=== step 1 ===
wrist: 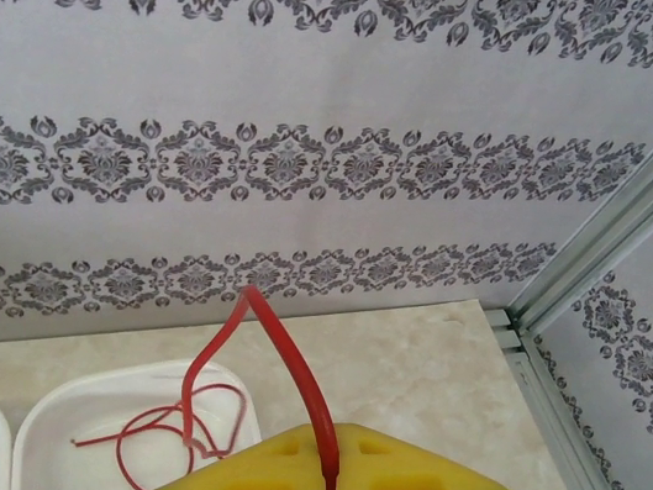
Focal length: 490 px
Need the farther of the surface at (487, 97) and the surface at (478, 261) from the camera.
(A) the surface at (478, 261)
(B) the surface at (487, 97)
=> (A) the surface at (478, 261)
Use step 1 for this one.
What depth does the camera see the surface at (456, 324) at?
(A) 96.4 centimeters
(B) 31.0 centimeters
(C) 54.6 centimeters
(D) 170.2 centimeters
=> (C) 54.6 centimeters
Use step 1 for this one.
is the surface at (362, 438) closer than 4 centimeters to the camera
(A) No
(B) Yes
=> (A) No
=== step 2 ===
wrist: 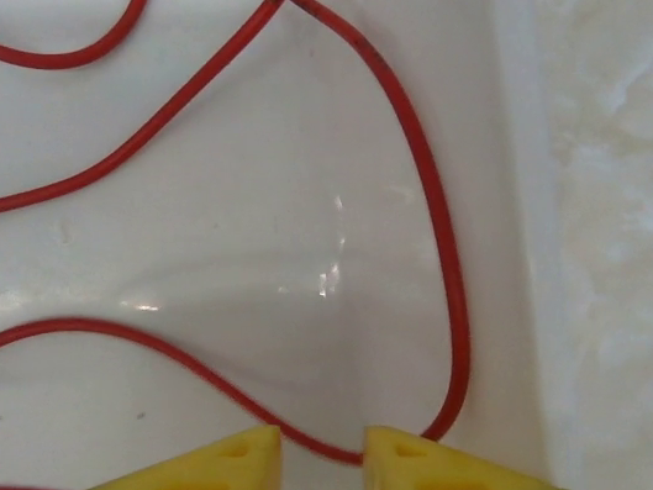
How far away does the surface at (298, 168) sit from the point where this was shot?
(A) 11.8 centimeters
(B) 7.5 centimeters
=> (A) 11.8 centimeters
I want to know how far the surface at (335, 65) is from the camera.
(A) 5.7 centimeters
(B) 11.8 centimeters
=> (B) 11.8 centimeters
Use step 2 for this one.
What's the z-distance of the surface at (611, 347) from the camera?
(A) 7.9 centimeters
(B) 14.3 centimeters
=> (B) 14.3 centimeters
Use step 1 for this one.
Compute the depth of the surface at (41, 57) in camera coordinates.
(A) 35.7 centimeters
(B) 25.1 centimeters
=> (B) 25.1 centimeters
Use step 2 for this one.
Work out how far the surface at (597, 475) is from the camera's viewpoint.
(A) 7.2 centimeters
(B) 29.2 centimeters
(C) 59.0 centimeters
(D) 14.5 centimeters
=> (D) 14.5 centimeters
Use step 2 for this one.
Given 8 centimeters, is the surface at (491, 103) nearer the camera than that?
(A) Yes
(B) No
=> (B) No
